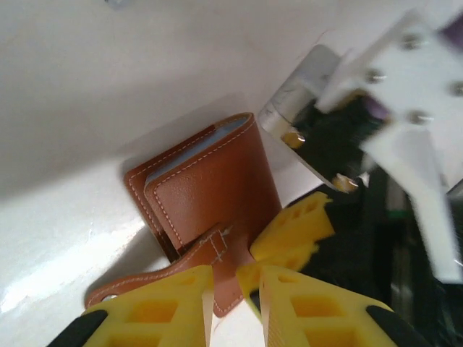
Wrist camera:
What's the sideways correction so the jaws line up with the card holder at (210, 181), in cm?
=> From here, 1.3 cm to the left.
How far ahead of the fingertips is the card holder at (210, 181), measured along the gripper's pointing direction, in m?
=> The card holder at (210, 181): 0.061 m.
